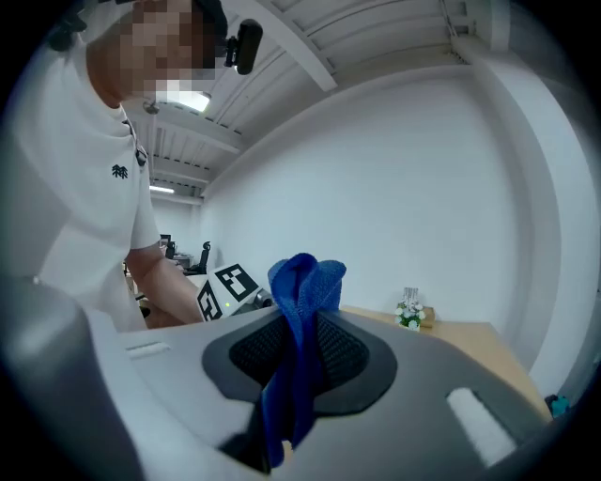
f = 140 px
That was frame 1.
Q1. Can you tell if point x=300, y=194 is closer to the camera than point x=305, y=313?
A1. Nope

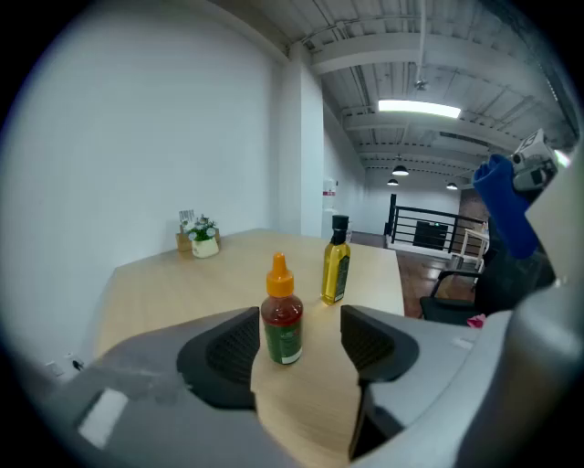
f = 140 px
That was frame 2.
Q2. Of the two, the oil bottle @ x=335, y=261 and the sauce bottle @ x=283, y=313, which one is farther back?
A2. The oil bottle

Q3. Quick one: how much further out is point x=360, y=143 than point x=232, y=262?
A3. 3.06 m

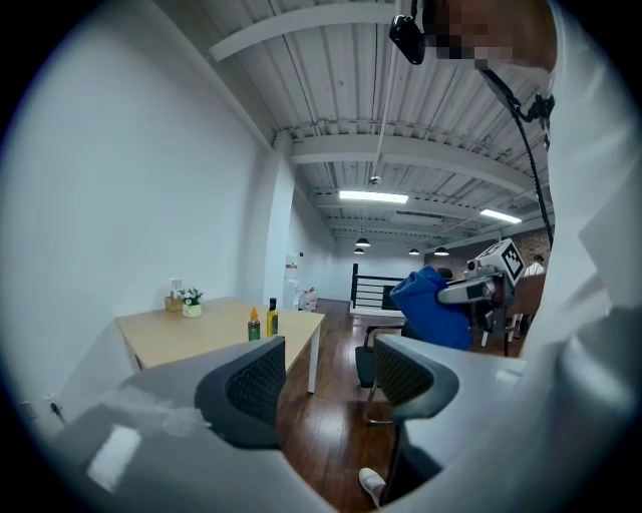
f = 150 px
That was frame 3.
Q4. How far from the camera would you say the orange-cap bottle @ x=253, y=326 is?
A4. 0.58 m

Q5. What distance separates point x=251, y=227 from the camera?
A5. 1.66 m

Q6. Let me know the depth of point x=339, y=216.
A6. 4.86 m

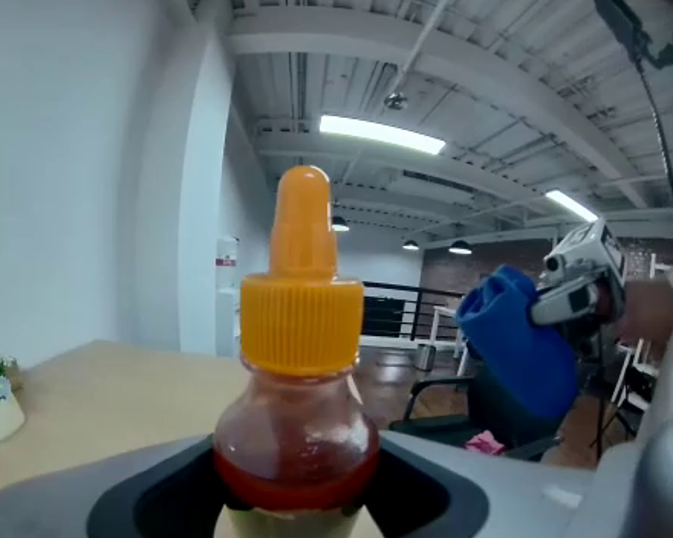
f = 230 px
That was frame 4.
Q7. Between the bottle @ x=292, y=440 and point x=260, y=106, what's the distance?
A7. 3.15 m

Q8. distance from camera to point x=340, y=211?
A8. 4.66 m

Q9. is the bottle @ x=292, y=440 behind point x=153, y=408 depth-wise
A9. Nope

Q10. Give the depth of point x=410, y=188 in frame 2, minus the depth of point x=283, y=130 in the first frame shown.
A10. 2.39 m

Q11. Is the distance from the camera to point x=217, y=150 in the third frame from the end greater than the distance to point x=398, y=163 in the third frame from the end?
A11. Nope

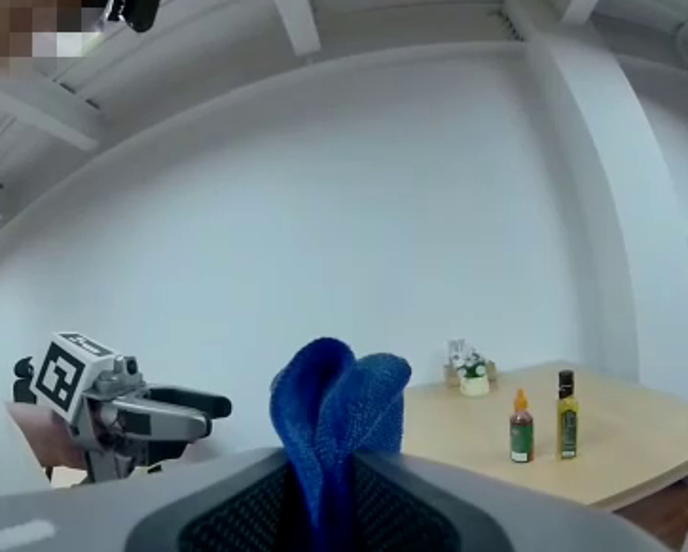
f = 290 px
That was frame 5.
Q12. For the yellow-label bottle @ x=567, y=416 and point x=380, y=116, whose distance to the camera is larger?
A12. Point x=380, y=116

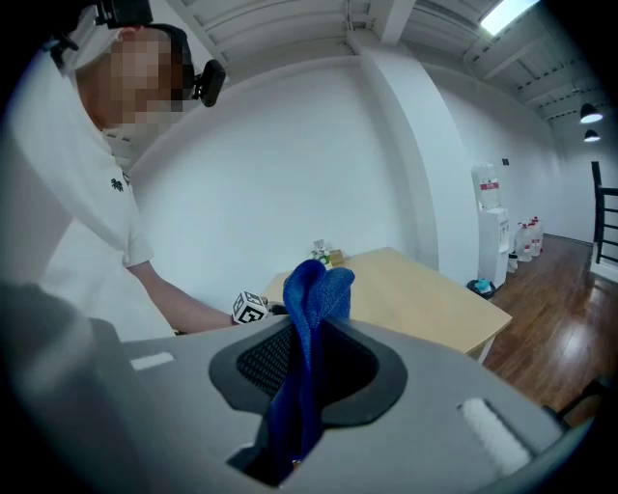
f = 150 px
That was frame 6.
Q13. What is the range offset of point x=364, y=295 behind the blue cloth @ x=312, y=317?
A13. 0.50 m

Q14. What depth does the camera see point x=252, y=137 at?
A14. 1.03 m

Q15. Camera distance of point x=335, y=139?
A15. 1.02 m

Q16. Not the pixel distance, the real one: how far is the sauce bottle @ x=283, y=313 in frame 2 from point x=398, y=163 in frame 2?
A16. 5.84 m

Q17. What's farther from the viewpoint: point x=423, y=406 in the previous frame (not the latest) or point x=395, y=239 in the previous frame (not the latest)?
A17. Point x=395, y=239 in the previous frame (not the latest)

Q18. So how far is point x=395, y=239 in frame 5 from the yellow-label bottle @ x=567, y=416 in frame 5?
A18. 1.05 m

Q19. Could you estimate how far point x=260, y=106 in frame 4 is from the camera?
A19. 2.39 m

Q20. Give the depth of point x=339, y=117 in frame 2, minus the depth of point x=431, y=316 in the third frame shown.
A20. 2.00 m

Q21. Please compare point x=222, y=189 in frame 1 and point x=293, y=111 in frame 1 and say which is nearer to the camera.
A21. Point x=293, y=111 in frame 1

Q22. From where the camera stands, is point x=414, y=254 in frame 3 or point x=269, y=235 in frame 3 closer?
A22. Point x=269, y=235 in frame 3

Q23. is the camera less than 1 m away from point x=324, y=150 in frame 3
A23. Nope

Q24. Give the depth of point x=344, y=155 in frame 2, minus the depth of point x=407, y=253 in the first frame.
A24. 2.09 m

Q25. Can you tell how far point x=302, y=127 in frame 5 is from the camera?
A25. 1.52 m

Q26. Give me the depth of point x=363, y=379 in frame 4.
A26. 2.18 m

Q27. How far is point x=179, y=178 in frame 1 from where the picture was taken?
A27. 2.86 m

